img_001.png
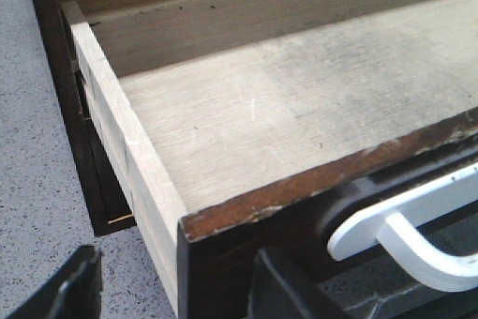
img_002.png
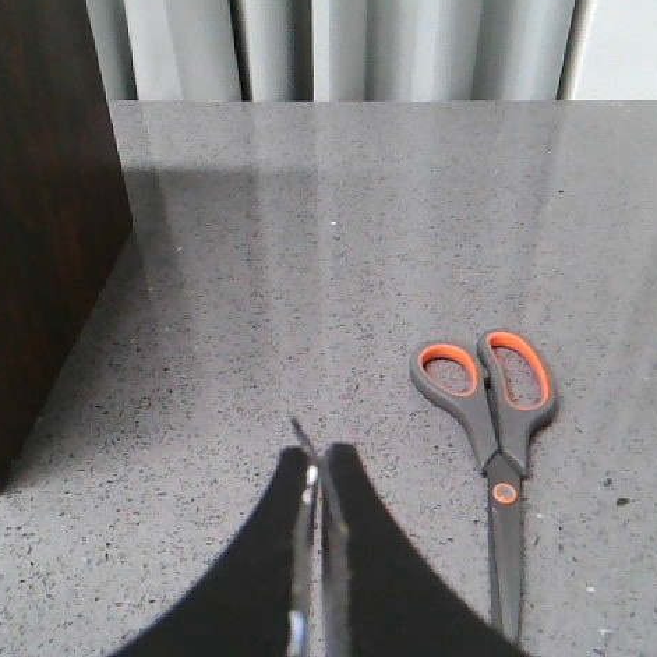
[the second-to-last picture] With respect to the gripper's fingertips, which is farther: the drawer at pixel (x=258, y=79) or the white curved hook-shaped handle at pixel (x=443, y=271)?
drawer
